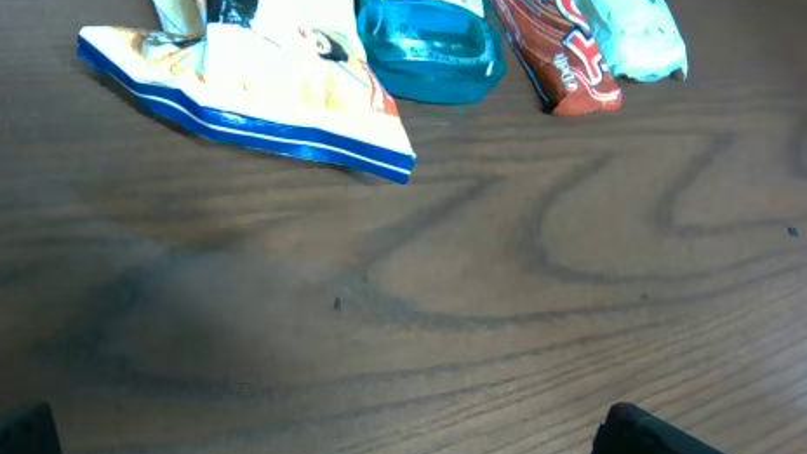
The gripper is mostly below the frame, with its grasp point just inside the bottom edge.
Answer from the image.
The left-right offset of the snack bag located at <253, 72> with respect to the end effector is 25 mm to the left.
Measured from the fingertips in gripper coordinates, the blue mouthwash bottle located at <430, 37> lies 52 mm to the right, 38 mm up and 217 mm forward.
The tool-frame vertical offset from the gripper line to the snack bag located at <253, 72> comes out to 36 mm up.
